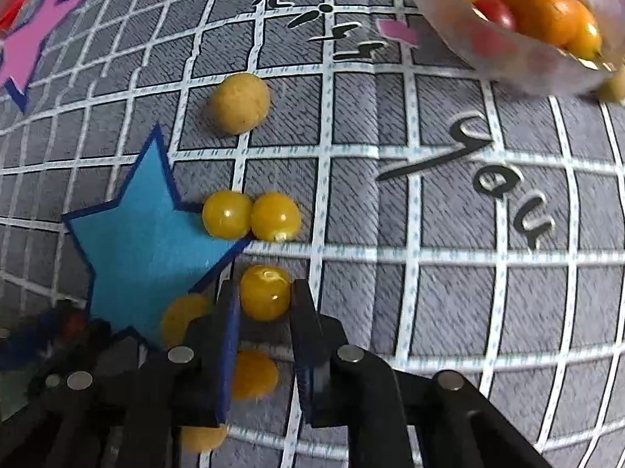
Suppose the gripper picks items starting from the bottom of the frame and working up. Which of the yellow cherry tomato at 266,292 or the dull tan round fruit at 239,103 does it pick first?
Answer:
The yellow cherry tomato.
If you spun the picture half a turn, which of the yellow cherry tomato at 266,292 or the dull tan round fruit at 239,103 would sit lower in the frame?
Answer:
The dull tan round fruit.
